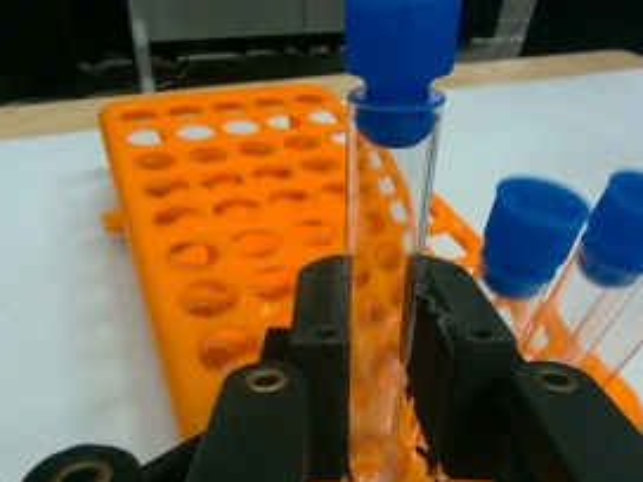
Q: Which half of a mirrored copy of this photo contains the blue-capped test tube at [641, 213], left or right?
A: left
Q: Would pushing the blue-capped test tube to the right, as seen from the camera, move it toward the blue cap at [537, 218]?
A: no
